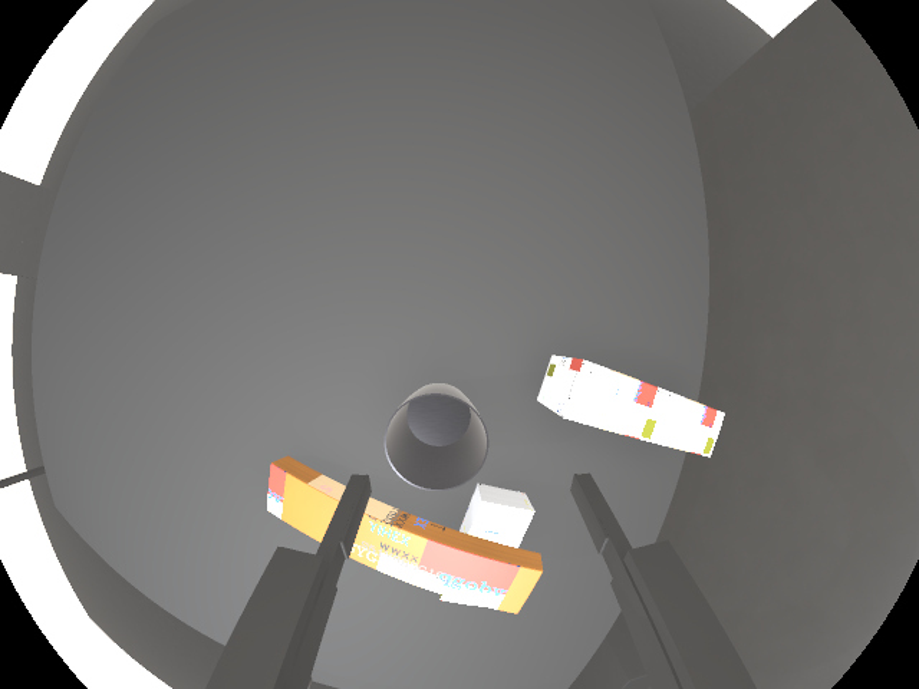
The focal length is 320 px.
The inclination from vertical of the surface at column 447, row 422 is 90 degrees.
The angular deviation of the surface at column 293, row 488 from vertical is 79 degrees.
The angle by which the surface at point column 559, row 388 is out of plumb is 0 degrees.
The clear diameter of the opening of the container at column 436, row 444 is 2 inches.
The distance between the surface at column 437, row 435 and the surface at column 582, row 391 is 4 inches.
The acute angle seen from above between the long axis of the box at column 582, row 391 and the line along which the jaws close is 18 degrees.
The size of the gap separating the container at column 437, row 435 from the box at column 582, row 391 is 2 inches.
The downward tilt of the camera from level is 87 degrees.
